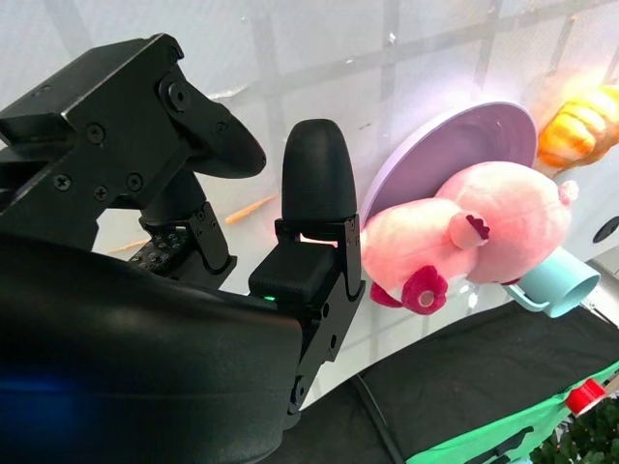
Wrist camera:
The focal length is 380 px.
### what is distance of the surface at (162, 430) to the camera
6.2 centimetres

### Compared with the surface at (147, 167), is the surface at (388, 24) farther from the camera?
yes

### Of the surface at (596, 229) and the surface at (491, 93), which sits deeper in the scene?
the surface at (596, 229)

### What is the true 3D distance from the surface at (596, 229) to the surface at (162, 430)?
75.8 centimetres

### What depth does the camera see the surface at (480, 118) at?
32.2 centimetres

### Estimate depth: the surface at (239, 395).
7.4 centimetres

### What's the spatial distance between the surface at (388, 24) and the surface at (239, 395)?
25.0 centimetres

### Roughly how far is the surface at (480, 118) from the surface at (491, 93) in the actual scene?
3.2 centimetres

